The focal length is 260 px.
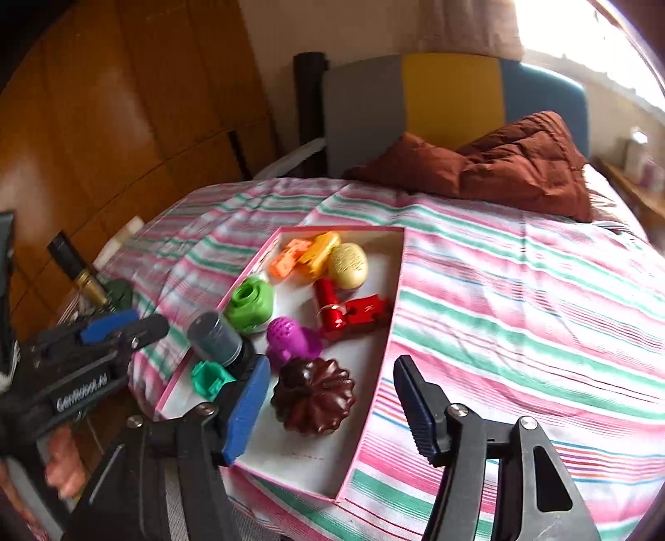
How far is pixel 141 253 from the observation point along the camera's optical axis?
554 mm

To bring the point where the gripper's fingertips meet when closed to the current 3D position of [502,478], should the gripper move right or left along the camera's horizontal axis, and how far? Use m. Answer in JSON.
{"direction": "right", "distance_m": 0.056}

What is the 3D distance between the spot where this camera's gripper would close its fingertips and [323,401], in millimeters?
54

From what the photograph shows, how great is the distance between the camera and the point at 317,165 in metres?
1.102

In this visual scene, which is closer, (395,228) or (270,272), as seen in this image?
(395,228)

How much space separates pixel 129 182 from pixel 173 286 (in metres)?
0.747

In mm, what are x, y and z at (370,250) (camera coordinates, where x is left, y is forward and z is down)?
(-52, 329, -53)

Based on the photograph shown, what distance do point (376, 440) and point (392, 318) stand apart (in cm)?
10.1

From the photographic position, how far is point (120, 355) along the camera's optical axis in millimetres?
97

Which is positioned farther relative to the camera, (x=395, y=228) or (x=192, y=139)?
(x=192, y=139)

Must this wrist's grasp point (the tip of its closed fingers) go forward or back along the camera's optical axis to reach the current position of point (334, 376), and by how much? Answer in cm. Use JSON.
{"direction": "forward", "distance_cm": 4.9}

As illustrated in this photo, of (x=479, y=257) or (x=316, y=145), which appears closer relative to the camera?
(x=479, y=257)

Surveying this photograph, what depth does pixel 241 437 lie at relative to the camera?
7.4 cm

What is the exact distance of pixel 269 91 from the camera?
1.179 meters

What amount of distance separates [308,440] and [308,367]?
71mm

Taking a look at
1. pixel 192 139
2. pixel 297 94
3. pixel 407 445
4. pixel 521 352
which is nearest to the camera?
pixel 407 445

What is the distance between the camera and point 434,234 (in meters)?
0.332

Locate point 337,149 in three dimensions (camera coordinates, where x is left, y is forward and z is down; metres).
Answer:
(-0.029, 1.010, -0.629)

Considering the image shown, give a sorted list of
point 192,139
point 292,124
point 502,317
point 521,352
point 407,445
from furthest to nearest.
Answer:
point 292,124
point 192,139
point 502,317
point 521,352
point 407,445

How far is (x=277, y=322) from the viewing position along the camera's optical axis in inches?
8.46

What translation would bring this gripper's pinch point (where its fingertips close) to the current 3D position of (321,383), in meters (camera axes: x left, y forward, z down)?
(0.008, 0.044, 0.029)

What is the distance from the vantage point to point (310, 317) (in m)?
0.271

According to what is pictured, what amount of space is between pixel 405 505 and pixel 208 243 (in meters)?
0.504

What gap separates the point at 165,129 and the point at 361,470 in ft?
4.122

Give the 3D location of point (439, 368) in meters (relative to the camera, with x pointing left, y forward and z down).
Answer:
(-0.095, 0.202, 0.068)

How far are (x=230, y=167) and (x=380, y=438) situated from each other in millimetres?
1373

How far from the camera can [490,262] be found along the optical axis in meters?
0.282
